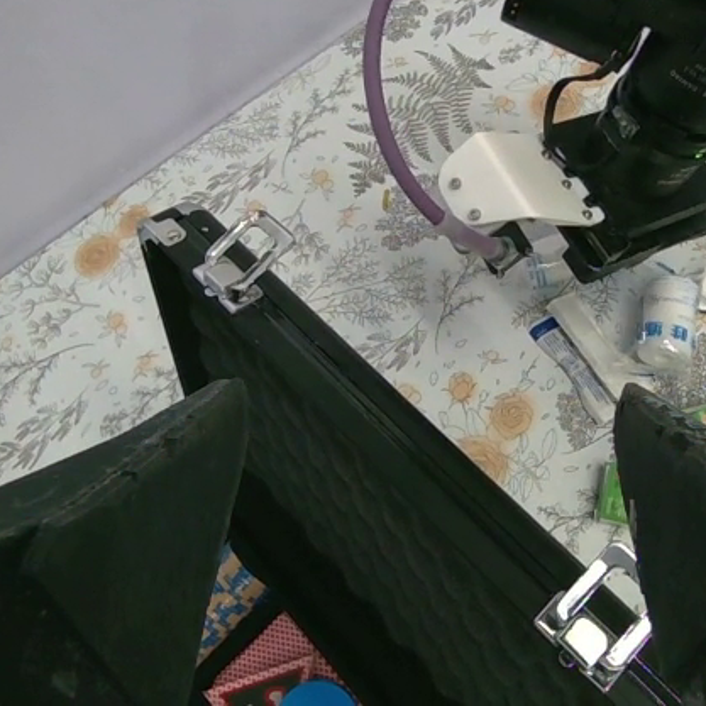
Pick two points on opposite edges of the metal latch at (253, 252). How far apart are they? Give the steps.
Real size ≈ 3.9 cm
Edge pixels: (211, 295), (281, 225)
Size in pixels = √((281 − 211)² + (295 − 225)²) = 99 px
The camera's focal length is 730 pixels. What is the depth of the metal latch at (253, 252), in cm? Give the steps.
Depth = focal length × real size / size in pixels = 730 × 3.9 / 99 = 28.8 cm
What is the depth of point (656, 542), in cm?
11.7
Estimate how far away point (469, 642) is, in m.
0.314
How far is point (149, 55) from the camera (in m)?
0.549
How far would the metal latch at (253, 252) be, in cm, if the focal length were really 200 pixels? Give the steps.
Depth = focal length × real size / size in pixels = 200 × 3.9 / 99 = 7.9 cm
